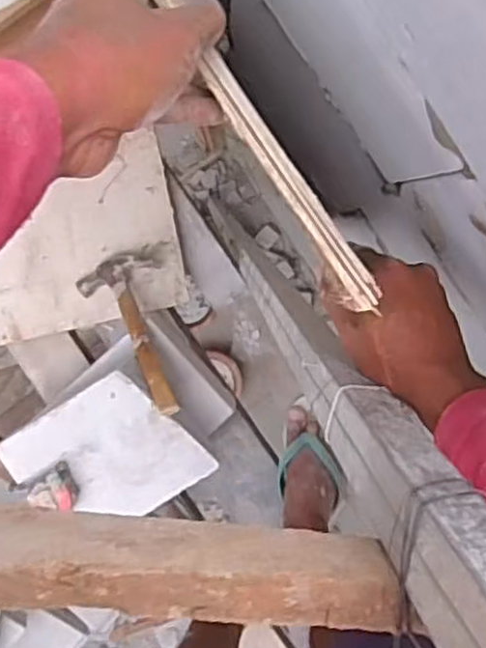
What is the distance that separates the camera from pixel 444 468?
34.8cm

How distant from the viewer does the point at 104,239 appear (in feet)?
3.849

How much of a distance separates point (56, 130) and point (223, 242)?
909mm

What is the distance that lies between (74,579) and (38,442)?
0.857m

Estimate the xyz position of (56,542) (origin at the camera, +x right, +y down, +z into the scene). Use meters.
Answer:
(-0.068, 0.080, 0.281)

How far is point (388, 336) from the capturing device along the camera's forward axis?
0.473 m

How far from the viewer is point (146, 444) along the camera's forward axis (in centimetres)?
107.6

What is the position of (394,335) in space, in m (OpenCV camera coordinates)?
(0.098, 0.007, 0.471)

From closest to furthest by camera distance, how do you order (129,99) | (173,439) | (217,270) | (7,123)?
(7,123), (129,99), (173,439), (217,270)

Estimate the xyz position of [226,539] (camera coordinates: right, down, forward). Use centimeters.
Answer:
(-0.7, 9.0, 31.6)

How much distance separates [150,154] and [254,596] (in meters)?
0.949

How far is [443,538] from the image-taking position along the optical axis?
0.281m

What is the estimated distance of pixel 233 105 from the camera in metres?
0.390

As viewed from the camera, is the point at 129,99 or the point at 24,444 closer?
the point at 129,99

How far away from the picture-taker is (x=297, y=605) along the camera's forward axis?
0.294m

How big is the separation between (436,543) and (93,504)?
0.870 meters

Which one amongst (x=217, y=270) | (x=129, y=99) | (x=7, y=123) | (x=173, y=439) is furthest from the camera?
(x=217, y=270)

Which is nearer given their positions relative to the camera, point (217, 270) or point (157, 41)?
point (157, 41)

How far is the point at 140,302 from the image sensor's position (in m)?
1.162

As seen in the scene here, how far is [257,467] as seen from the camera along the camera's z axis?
1.220 metres

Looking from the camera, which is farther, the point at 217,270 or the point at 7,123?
the point at 217,270

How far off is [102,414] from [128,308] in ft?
0.526
